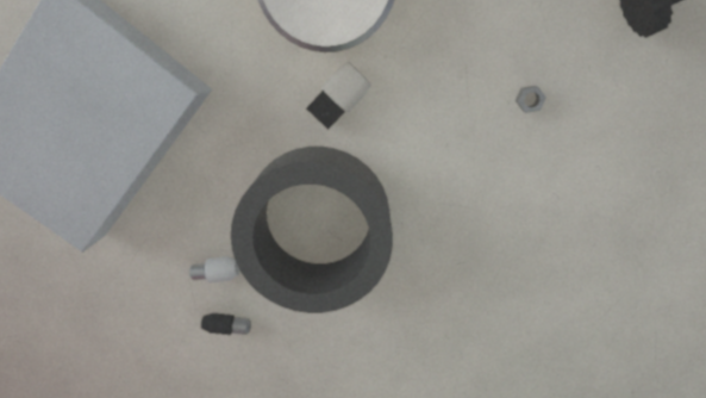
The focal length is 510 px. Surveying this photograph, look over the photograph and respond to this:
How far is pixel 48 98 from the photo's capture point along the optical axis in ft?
1.045

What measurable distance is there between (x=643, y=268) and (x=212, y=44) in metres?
0.349

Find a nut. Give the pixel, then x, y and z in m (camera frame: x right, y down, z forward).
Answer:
[537, 103], at (0.123, -0.064, 0.338)

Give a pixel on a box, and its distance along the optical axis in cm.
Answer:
(80, 114), 32.1 cm

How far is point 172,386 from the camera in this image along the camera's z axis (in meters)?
0.422

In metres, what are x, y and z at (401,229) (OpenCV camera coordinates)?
(0.036, 0.022, 0.374)

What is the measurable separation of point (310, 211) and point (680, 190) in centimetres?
26.4

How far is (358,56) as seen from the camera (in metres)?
0.337

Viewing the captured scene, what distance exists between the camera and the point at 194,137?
0.357 meters

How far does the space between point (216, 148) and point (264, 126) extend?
0.127ft

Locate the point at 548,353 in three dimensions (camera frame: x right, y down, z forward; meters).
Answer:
(0.154, 0.122, 0.402)

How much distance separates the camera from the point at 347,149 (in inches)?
14.05

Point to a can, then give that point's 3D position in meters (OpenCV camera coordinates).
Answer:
(326, 10), at (-0.015, -0.111, 0.296)

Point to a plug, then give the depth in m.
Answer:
(338, 94), 0.329 m

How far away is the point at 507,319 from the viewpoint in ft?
1.294

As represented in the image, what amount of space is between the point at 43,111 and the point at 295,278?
0.637 ft

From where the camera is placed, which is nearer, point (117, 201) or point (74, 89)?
point (74, 89)

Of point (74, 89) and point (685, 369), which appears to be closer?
point (74, 89)

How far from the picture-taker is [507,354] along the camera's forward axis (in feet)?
1.324

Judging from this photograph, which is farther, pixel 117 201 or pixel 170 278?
pixel 170 278

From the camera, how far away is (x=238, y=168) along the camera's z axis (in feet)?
1.192
